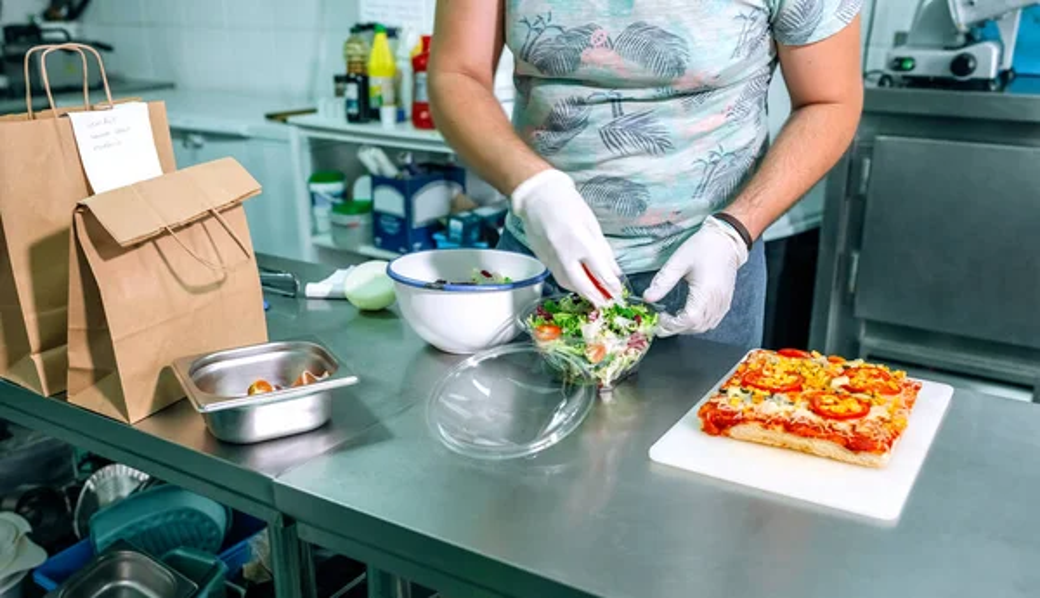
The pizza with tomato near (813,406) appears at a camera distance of 1.44 metres.
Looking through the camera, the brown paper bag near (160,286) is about 1.55 metres away.
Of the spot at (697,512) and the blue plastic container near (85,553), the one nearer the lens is the spot at (697,512).
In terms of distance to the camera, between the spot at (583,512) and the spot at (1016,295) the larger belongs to the spot at (1016,295).
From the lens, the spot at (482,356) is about 1.62 metres away.
